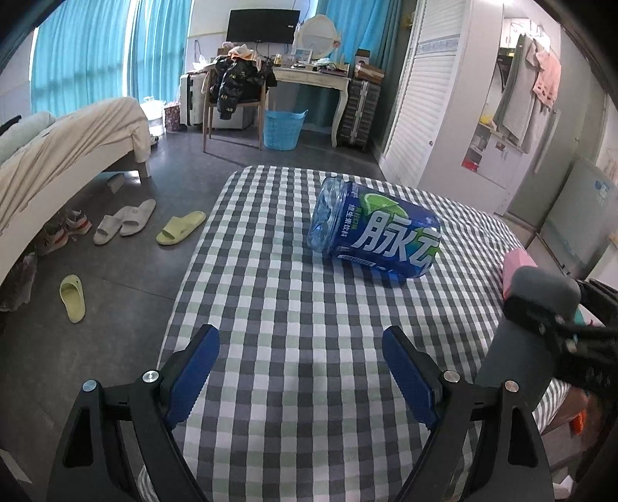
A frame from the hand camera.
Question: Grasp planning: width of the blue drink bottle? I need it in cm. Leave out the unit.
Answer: 6.5

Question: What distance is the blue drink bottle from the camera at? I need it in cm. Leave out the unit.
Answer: 18.0

